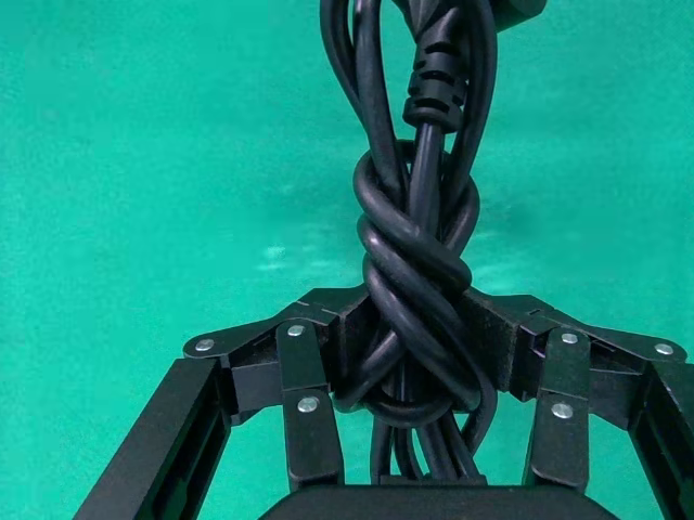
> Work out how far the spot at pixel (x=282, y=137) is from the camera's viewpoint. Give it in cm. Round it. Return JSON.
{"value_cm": 29}
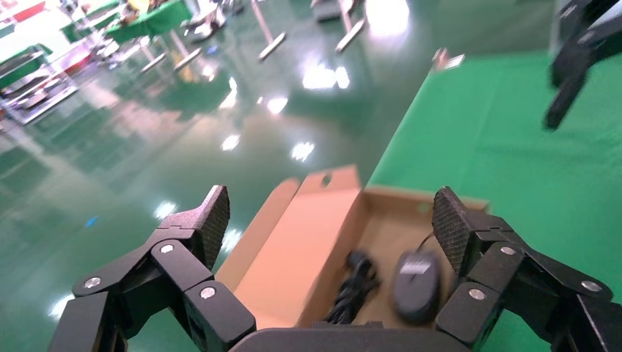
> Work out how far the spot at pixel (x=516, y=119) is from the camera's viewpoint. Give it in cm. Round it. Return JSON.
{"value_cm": 53}
